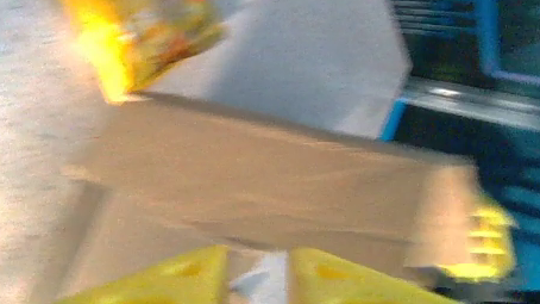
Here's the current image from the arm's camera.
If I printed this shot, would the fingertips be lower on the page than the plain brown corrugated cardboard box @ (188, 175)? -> Yep.
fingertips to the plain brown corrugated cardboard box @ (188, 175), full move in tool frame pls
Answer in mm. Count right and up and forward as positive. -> [-33, -59, 113]
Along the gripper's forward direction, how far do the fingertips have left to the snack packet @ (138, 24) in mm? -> 252
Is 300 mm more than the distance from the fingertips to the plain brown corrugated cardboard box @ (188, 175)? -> Yep.
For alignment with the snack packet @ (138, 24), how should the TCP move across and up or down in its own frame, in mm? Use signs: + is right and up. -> [-87, -30]
